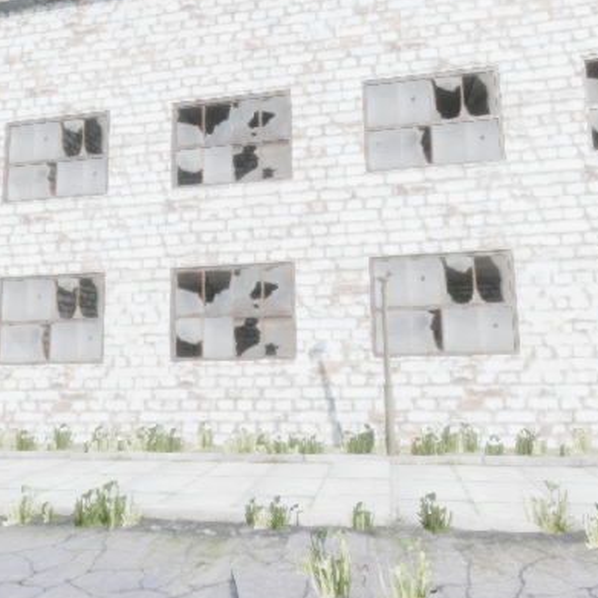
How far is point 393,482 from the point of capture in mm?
7208

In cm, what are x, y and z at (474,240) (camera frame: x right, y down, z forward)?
(363, -120, 1004)

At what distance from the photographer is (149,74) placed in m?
11.8

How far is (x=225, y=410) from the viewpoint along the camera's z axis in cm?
1062

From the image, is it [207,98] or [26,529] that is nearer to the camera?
[26,529]

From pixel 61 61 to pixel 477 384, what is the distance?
12523 millimetres

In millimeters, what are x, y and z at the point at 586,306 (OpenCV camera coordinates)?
(5627, 142, 9526)

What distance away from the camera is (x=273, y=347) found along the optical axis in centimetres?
2008

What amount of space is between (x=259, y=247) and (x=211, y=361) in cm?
274

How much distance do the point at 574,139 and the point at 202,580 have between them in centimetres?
1026

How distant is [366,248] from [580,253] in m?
4.22

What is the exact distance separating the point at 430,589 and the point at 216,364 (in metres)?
7.60

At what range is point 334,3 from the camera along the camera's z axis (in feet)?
36.6

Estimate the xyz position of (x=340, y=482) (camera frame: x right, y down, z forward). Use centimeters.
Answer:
(62, 272, 729)

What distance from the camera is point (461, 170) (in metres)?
10.2

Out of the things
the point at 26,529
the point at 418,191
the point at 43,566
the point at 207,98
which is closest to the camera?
the point at 43,566

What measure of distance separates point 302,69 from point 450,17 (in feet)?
11.2

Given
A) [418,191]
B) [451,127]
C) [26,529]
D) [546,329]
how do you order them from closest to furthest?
[26,529], [546,329], [418,191], [451,127]

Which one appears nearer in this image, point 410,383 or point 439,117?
point 410,383

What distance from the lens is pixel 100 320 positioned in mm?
11428

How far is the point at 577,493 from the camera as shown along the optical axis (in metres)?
6.45

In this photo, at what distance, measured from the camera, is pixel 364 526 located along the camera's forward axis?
5375 mm

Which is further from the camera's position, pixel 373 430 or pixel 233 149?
pixel 233 149
